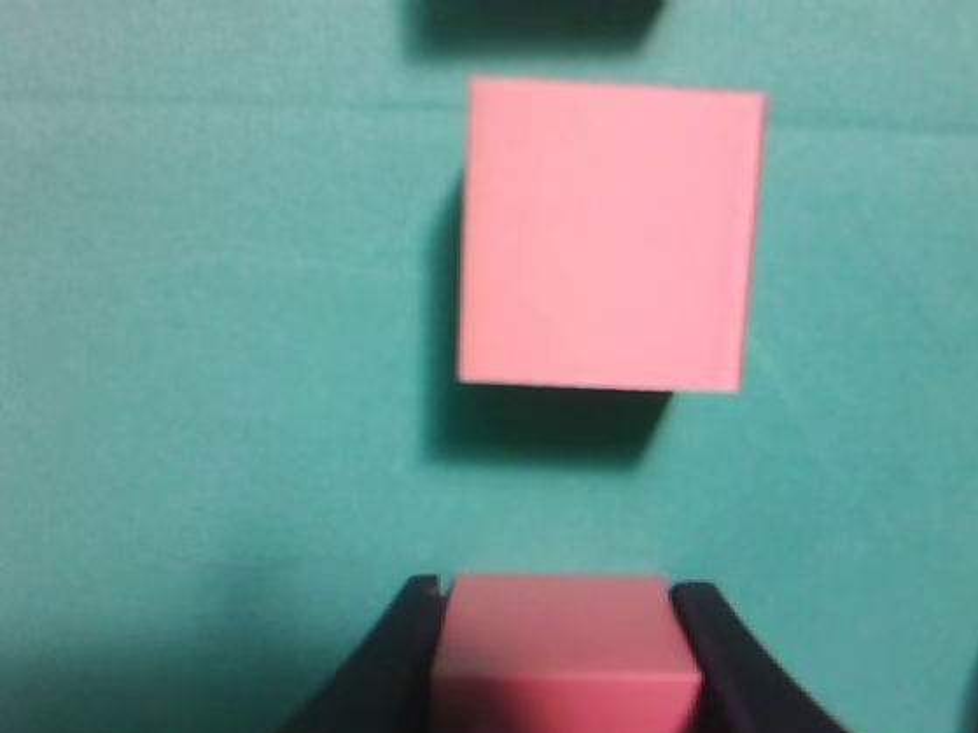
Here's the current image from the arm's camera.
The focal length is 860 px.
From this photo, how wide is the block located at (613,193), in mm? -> 30 mm
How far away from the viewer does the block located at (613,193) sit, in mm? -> 87 mm
